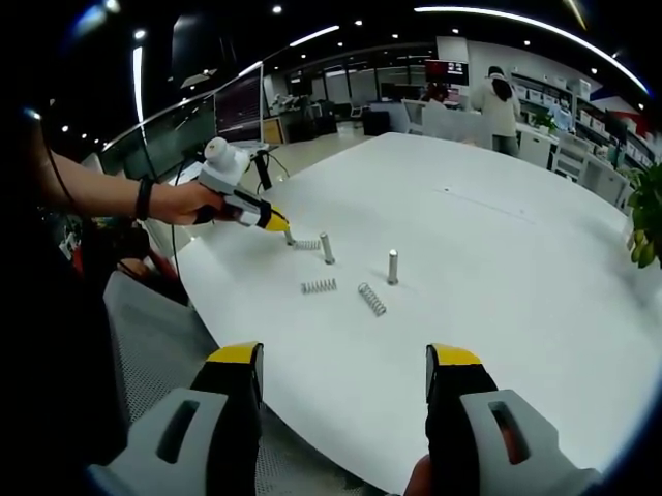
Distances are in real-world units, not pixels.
[INFO] pixel [367, 313] / pixel [279, 123] distance: 516.3 centimetres
[INFO] 3D dist pixel [397, 413] to pixel [314, 414]: 8.9 centimetres
[INFO] spatial distance pixel [340, 101] to pixel [319, 288]: 583.3 centimetres
[INFO] pixel [319, 288]/pixel [397, 413] closer to camera: pixel [397, 413]
[INFO] pixel [279, 123] depth: 423.3 centimetres
